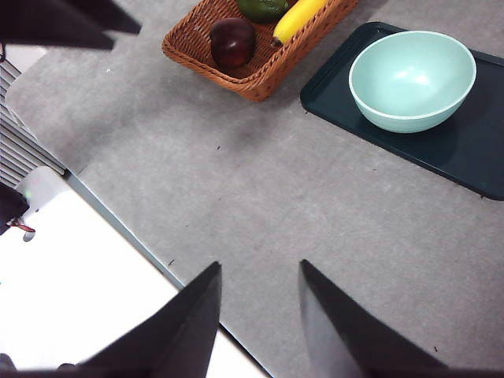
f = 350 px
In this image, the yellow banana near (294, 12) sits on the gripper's right.
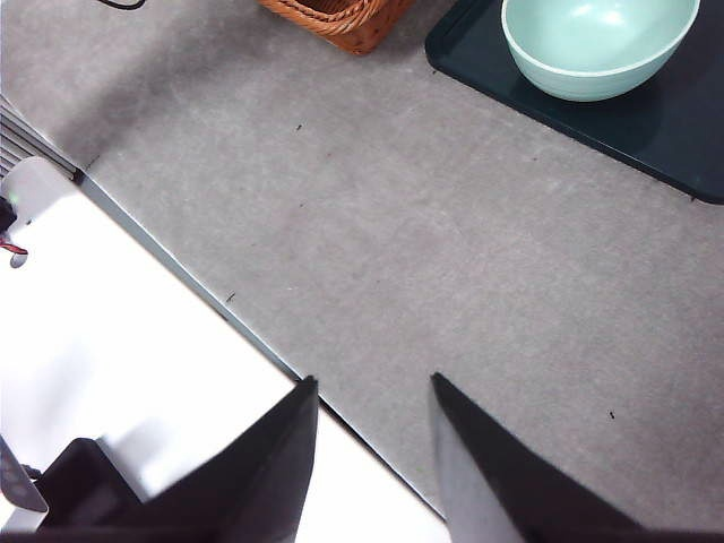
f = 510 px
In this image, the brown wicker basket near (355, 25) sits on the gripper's left.
